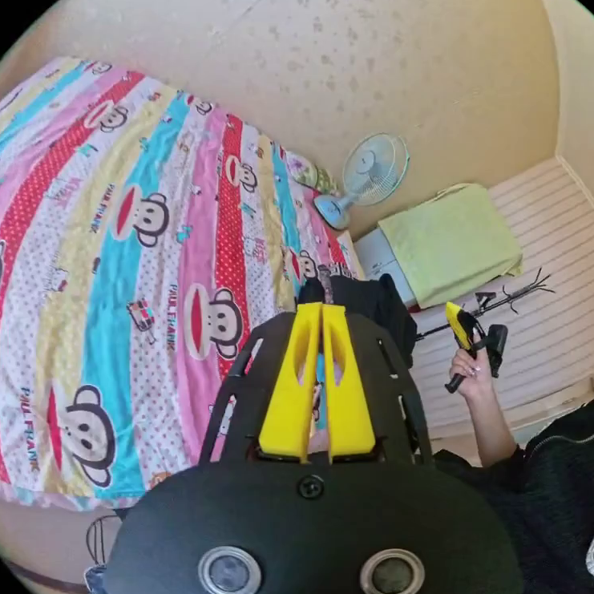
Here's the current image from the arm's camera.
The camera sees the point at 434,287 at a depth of 160cm.
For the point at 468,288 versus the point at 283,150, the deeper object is the point at 468,288.
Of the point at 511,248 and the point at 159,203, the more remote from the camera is the point at 511,248.
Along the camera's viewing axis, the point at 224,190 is 77cm out.
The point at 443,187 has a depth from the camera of 160cm.
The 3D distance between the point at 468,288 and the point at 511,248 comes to 52cm.
